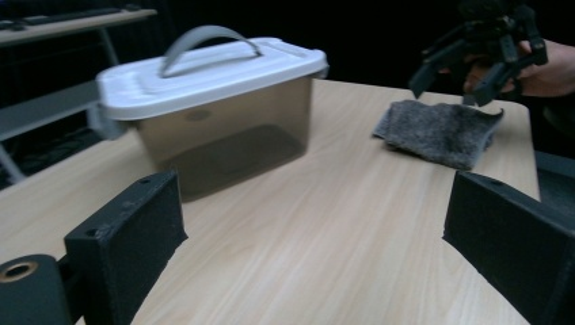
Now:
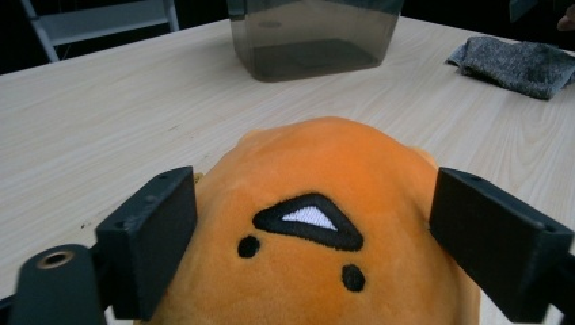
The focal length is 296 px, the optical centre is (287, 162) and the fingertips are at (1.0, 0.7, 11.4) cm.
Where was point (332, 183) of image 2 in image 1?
out of view
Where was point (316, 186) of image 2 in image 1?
out of view
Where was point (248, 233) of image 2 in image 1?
out of view
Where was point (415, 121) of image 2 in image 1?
[339, 230]
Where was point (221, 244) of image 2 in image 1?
out of view
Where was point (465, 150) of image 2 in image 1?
[391, 265]
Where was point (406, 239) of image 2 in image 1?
out of view
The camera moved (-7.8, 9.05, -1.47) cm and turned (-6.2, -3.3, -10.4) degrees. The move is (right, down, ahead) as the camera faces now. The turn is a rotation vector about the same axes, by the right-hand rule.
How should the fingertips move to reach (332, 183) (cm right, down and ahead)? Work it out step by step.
Match in image 1: out of view, so can't triangulate
Depth by eye ≈ 8.9 cm
Right of the camera = (x − centre x) × depth ÷ focal length = (332 − 287) × 8.9 ÷ 296 = 1.4 cm
Down from the camera = (y − centre y) × depth ÷ focal length = (183 − 162) × 8.9 ÷ 296 = 0.6 cm
From the fingertips = (right, down, depth) − fingertips = (1.4, 0.6, 8.9) − (1.0, 0.7, 11.4) = (0.4, -0.1, -2.5) cm
Is that point where the fingertips would close? yes
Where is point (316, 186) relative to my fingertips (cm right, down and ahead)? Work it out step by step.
Match in image 1: out of view, so can't triangulate
Depth by eye ≈ 8.9 cm
Right of the camera = (x − centre x) × depth ÷ focal length = (316 − 287) × 8.9 ÷ 296 = 0.9 cm
Down from the camera = (y − centre y) × depth ÷ focal length = (186 − 162) × 8.9 ÷ 296 = 0.7 cm
From the fingertips = (right, down, depth) − fingertips = (0.9, 0.7, 8.9) − (1.0, 0.7, 11.4) = (-0.1, 0.0, -2.5) cm
Is that point where the fingertips would close? yes
